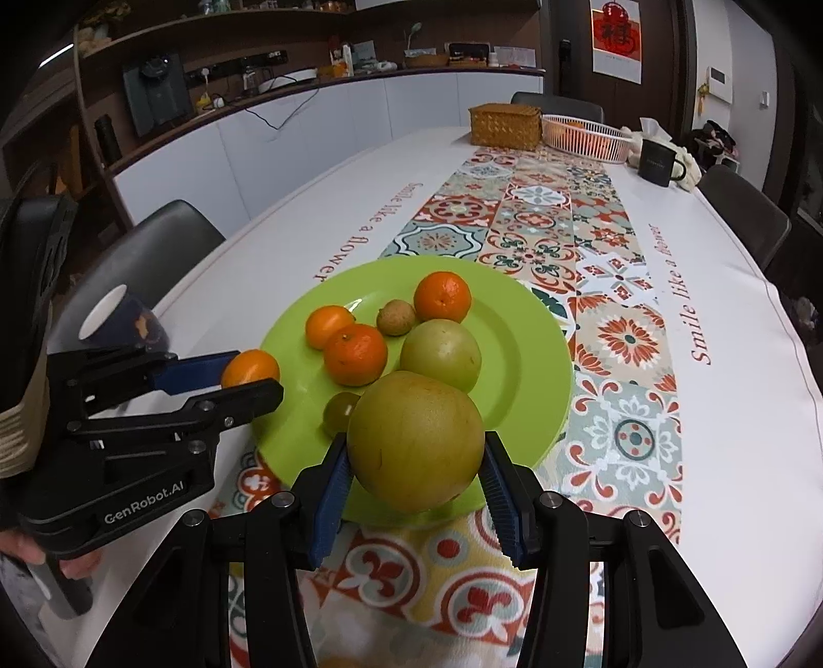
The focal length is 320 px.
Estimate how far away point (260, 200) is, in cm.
94.7
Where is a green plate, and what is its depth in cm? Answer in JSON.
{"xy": [521, 393], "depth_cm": 18.3}
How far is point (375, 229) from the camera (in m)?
0.362
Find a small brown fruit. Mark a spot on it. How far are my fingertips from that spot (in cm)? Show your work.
Where the fingertips would meet: pixel (419, 441), depth ≈ 12.9 cm
Small brown fruit: pixel (395, 318), depth ≈ 21.8 cm
Forward = object depth − fingertip depth = 21.8 − 12.9 = 8.9 cm
Right of the fingertips ≈ -1.5 cm
Down from the fingertips ≈ -6.1 cm
Total distance = √(forward² + right² + down²) = √(8.9² + (-1.5)² + (-6.1)²) = 10.9 cm
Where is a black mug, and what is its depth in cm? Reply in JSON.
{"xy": [652, 170], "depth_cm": 45.8}
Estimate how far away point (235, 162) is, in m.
0.784
